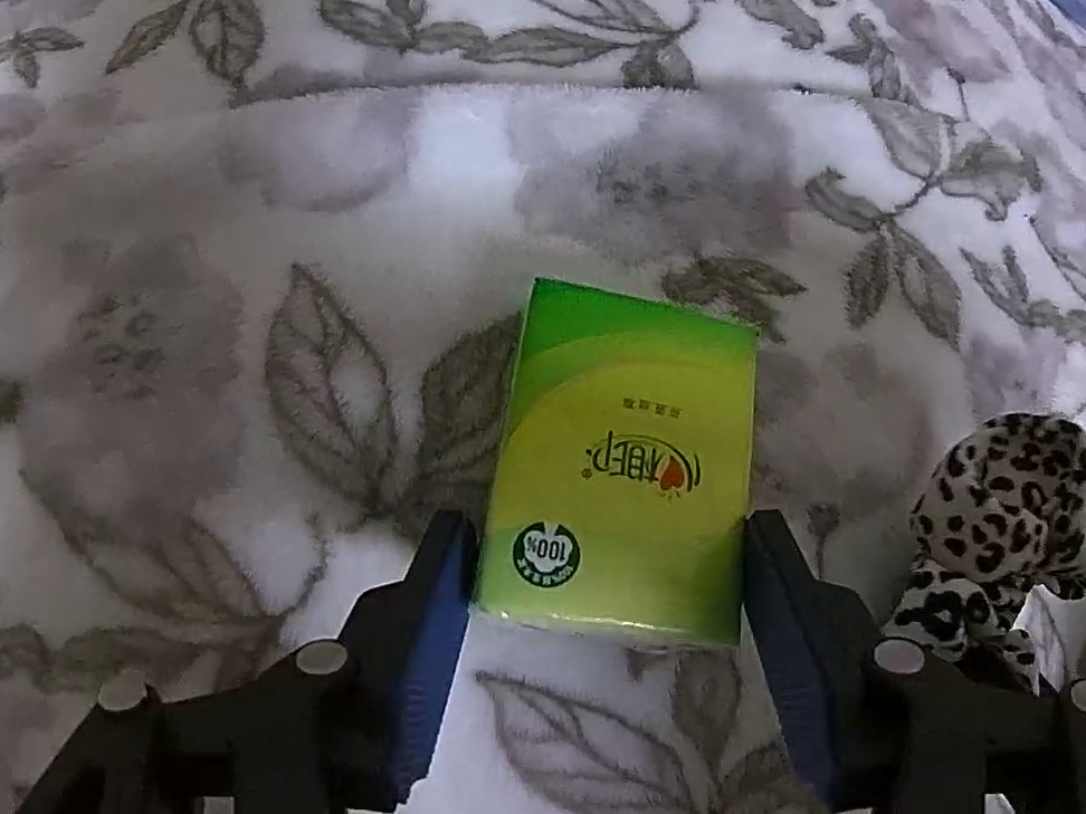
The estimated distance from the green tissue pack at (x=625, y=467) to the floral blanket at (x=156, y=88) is 6 inches.
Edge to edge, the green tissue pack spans 2 inches.
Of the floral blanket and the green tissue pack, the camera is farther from the floral blanket.
